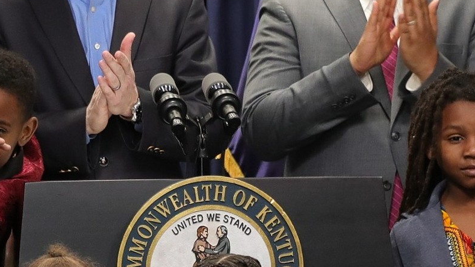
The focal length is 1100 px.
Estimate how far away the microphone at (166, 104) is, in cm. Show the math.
Edge pixels: (152, 76), (183, 142)
Real span across the view ≈ 18.2 cm
Apparent span = √((183 − 152)² + (142 − 76)²) = 73 px
Distance = focal length × real span / apparent span = 1100 × 18.2 / 73 = 274.2 cm
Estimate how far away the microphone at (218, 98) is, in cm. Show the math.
Edge pixels: (206, 75), (238, 127)
Real span across the view ≈ 15.5 cm
Apparent span = √((238 − 206)² + (127 − 75)²) = 61 px
Distance = focal length × real span / apparent span = 1100 × 15.5 / 61 = 279.5 cm
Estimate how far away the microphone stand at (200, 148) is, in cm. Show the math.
Edge pixels: (201, 117), (200, 176)
Real span across the view ≈ 15.3 cm
Apparent span = √((201 − 200)² + (176 − 117)²) = 59 px
Distance = focal length × real span / apparent span = 1100 × 15.3 / 59 = 285.3 cm
